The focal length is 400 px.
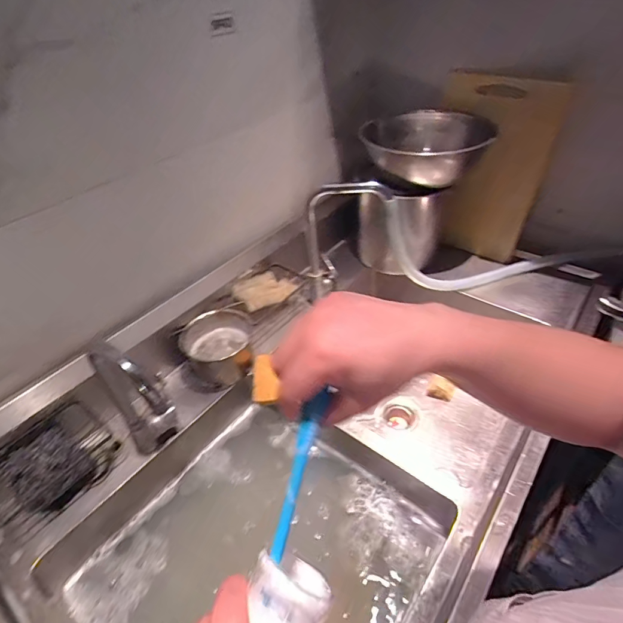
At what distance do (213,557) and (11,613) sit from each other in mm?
305

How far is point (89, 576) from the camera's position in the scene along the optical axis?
2.375 feet

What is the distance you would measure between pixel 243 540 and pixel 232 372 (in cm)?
34.3

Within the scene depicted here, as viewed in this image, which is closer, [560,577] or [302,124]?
[560,577]

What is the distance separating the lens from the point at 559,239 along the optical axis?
1375 mm

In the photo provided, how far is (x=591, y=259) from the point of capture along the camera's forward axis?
1.113m

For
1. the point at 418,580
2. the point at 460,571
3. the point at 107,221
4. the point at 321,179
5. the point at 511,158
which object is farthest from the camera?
the point at 321,179

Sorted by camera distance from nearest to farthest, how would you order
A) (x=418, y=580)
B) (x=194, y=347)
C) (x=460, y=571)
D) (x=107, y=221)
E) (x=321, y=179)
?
(x=460, y=571)
(x=418, y=580)
(x=107, y=221)
(x=194, y=347)
(x=321, y=179)

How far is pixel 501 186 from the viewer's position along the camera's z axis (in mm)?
1235

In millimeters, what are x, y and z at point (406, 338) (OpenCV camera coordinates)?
(67, 19, 282)

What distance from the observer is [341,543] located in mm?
755

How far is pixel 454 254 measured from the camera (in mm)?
1253

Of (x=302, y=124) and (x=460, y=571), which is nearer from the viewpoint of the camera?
(x=460, y=571)

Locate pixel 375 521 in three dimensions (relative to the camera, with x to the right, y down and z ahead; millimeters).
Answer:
(123, 403, 774)

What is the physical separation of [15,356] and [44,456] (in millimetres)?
179

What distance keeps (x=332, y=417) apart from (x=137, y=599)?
0.652 metres

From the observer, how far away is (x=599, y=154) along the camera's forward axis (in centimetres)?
103.2

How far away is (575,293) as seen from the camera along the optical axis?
1.066 meters

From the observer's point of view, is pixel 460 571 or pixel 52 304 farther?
pixel 52 304

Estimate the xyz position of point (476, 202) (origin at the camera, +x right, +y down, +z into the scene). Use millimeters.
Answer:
(543, -358, 1330)

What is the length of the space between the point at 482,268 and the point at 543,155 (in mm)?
332

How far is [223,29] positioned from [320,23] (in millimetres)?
433

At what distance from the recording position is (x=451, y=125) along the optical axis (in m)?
1.134
